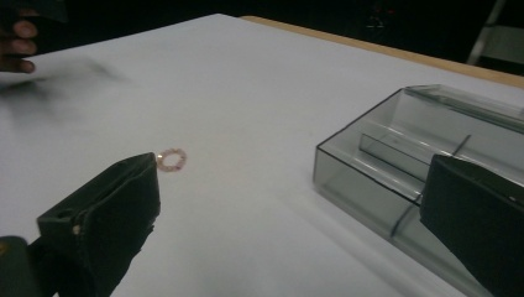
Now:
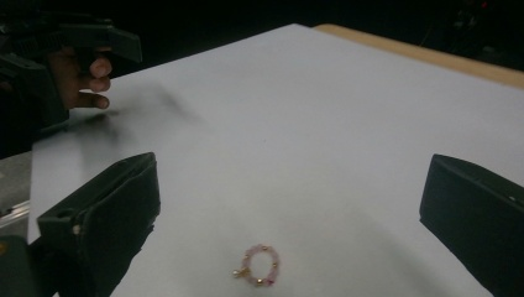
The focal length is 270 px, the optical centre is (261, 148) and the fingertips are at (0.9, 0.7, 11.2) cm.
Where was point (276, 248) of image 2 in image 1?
[184, 150]
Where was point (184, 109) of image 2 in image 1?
[115, 74]
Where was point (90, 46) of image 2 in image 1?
[13, 7]
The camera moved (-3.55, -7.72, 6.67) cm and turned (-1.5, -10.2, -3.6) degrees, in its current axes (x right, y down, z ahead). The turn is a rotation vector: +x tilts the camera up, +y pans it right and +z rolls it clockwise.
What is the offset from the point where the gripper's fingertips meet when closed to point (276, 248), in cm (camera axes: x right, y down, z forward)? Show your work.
Same point in image 1: (184, 150)
Lens distortion: small
With the camera's turn undone = (184, 150) rotated by (1.5, 10.2, 3.6) degrees = (234, 140)
Shift in y = 140 − 248 = -108 px
Pixels from centre = 140 − 148 = -8 px
Depth = (focal length × move down − pixels from centre × move ahead) ÷ shift = (270 × (-7.72) − (-8) × 6.67) ÷ (-108) = (-2084.4 − (-53.36)) ÷ (-108) = -2031.04 ÷ (-108) = 18.8 cm
Right of the camera = (x − centre x) × depth ÷ focal length = (276 − 261) × 18.8 ÷ 270 = 1.0 cm
Down from the camera = (y − centre y) × depth ÷ focal length = (248 − 148) × 18.8 ÷ 270 = 7.0 cm
From the fingertips = (right, down, depth) − fingertips = (1.0, 7.0, 18.8) − (0.9, 0.7, 11.2) = (0.1, 6.3, 7.6) cm
Between the fingers? no
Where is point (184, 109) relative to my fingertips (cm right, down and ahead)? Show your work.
Same point in image 1: (115, 74)
Lens distortion: small
With the camera's turn undone = (115, 74) rotated by (1.5, 10.2, 3.6) degrees = (176, 65)
Shift in y = 65 − 109 = -44 px
Pixels from centre = 65 − 148 = -83 px
Depth = (focal length × move down − pixels from centre × move ahead) ÷ shift = (270 × (-7.72) − (-83) × 6.67) ÷ (-44) = (-2084.4 − (-553.61)) ÷ (-44) = -1530.79 ÷ (-44) = 34.8 cm
Right of the camera = (x − centre x) × depth ÷ focal length = (184 − 261) × 34.8 ÷ 270 = -9.9 cm
Down from the camera = (y − centre y) × depth ÷ focal length = (109 − 148) × 34.8 ÷ 270 = -5.0 cm
From the fingertips = (right, down, depth) − fingertips = (-9.9, -5.0, 34.8) − (0.9, 0.7, 11.2) = (-10.8, -5.7, 23.6) cm
Between the fingers? no
